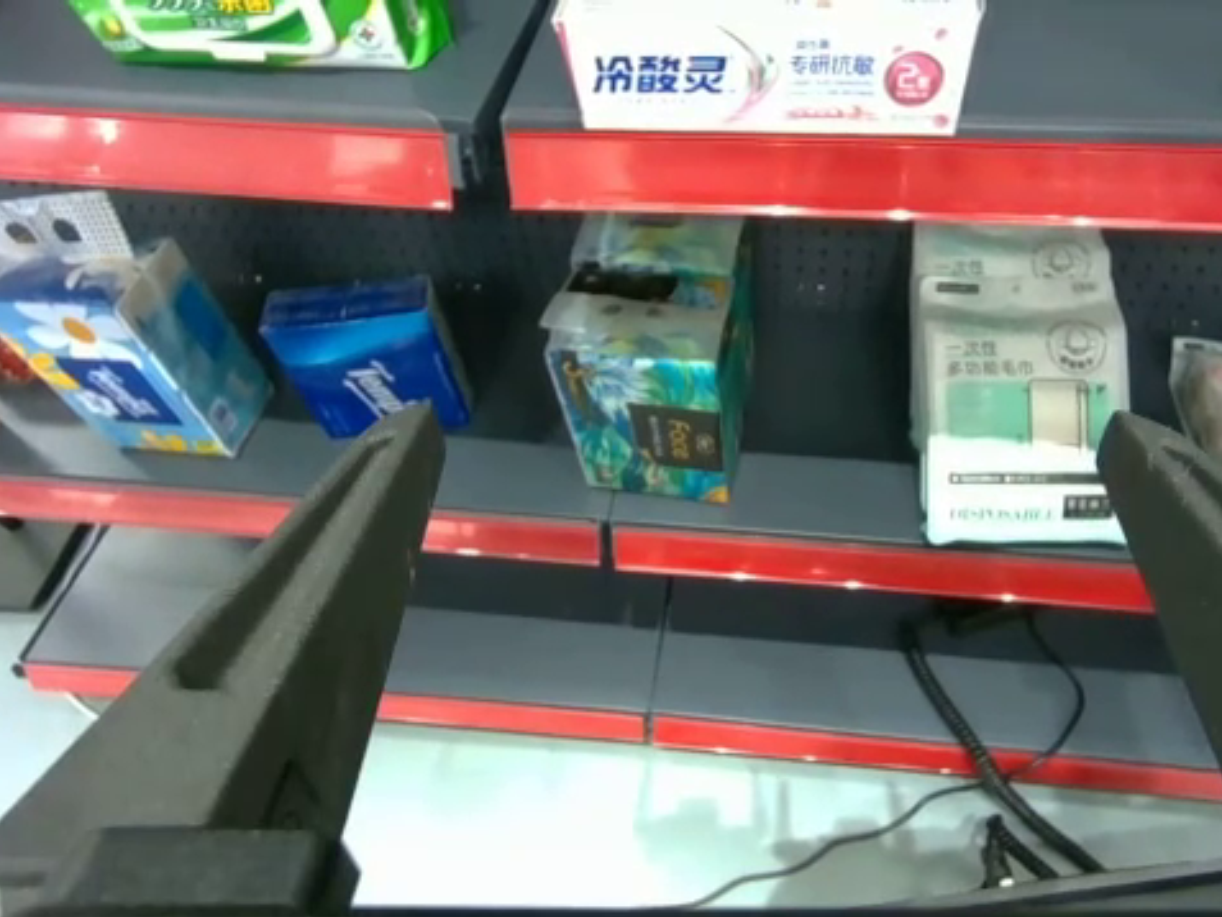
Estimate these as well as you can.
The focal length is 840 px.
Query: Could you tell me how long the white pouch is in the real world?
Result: 239 millimetres.
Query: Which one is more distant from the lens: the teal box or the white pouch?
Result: The white pouch.
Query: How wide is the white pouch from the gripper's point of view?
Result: 165 millimetres.
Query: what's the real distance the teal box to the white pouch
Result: 324 millimetres.
